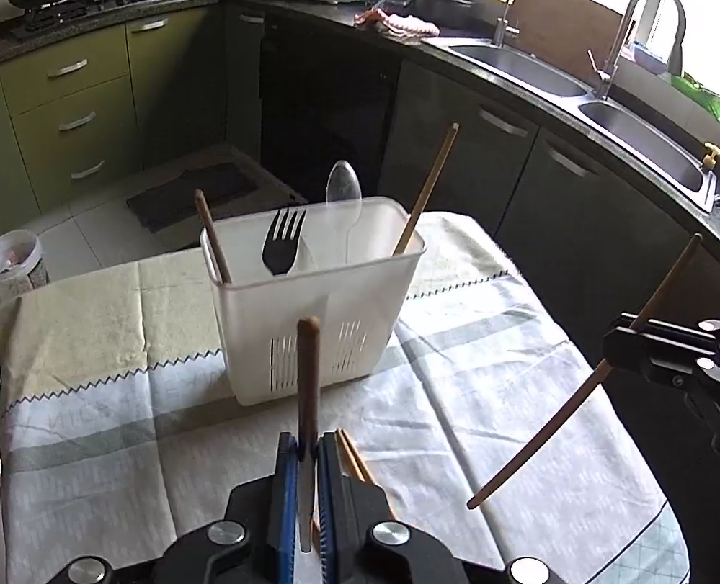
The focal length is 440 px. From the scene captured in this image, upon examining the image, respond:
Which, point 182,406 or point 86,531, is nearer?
point 86,531

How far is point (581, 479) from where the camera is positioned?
0.367 m

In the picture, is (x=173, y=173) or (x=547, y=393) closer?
(x=547, y=393)

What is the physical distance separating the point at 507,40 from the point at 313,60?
0.634 meters

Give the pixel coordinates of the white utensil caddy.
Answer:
(309, 306)

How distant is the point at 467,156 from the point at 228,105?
116.6cm

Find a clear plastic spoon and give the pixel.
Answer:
(345,191)

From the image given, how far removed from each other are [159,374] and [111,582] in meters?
0.348

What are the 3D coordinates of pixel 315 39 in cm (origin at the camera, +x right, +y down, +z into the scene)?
(-11.1, -77.3, 119.0)

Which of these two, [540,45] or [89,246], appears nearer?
[540,45]

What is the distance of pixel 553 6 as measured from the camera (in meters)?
1.110

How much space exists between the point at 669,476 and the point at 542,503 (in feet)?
2.884

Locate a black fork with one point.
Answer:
(284,242)

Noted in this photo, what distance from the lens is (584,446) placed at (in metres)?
0.392

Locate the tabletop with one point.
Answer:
[136, 443]

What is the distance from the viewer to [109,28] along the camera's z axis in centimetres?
115.1

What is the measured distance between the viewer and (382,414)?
38.4 cm

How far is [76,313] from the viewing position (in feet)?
1.310

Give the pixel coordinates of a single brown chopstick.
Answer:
(307,371)

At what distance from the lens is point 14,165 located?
1.194 metres

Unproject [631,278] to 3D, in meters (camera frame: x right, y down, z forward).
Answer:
(0.592, -0.045, 0.834)

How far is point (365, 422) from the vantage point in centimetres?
37.7
